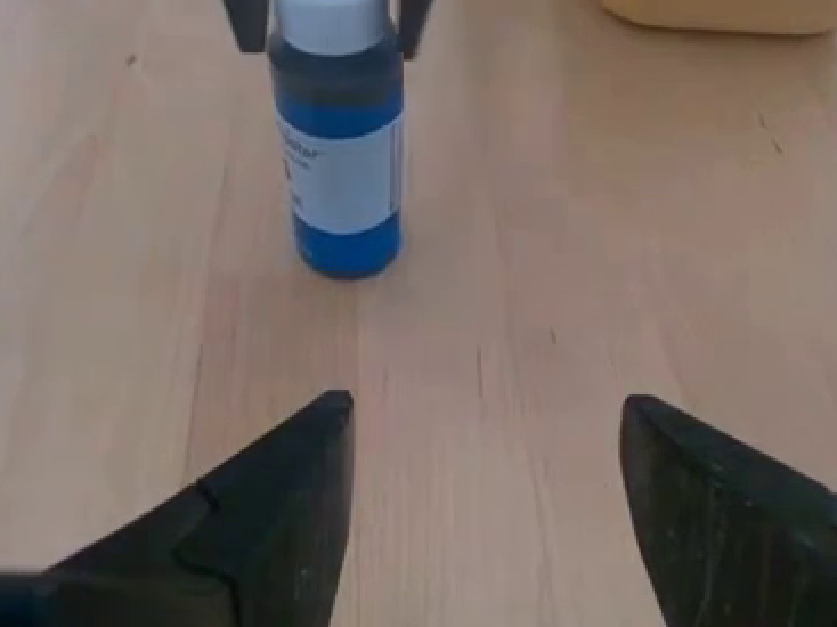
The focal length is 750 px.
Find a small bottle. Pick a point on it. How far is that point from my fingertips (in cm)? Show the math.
Where the fingertips would meet: at (492, 443), depth ~ 10.9 cm
Small bottle: at (334, 51), depth ~ 17.7 cm
Ahead = object depth - fingertip depth = 17.7 - 10.9 = 6.8 cm
Right of the fingertips ~ -3.1 cm
Down from the fingertips ~ -8.2 cm
Total distance = sqrt(ahead**2 + right**2 + down**2) = sqrt(6.8**2 + (-3.1)**2 + (-8.2)**2) = 11.1 cm
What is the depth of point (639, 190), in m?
0.263
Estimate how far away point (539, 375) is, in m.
0.216
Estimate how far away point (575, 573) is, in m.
0.182
